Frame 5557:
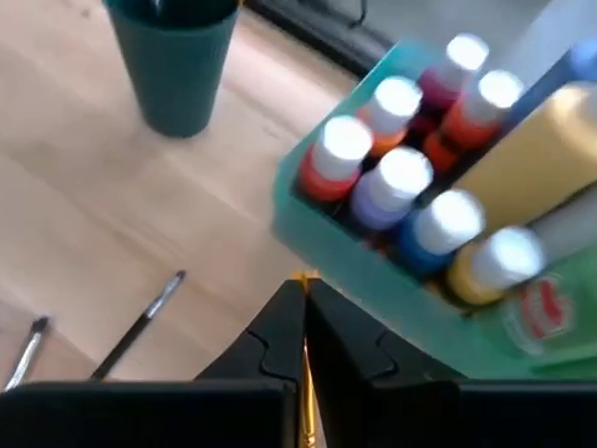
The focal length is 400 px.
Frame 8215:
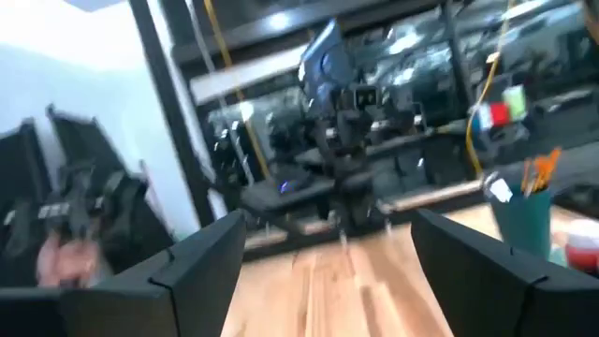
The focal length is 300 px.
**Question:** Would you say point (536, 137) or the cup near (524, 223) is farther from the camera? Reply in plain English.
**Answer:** Comparing point (536, 137) with the cup near (524, 223), the object at greater depth is point (536, 137).

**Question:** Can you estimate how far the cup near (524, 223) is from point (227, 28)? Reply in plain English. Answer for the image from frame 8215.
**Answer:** Point (227, 28) and the cup near (524, 223) sit about 3.384 metres from each other.

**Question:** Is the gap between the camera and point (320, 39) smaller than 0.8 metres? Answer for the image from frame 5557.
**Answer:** Yes

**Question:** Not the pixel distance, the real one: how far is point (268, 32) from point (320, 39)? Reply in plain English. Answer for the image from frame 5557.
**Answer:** The distance separating point (268, 32) and point (320, 39) is roughly 0.052 metres.

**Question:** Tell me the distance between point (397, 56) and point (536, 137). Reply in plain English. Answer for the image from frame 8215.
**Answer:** The real-world distance between point (397, 56) and point (536, 137) is approximately 1.720 metres.

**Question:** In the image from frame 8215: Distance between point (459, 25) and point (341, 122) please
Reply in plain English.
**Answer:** As the crow flies, point (459, 25) to point (341, 122) is 3.568 metres.

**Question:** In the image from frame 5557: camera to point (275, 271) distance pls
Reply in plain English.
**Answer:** Looking through the camera, point (275, 271) is about 0.279 metres away.

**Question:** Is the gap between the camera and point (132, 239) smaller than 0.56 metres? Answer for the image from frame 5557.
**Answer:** Yes

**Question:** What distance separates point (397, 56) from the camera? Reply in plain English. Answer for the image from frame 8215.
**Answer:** The estimated depth of point (397, 56) from the camera is 3.401 metres.

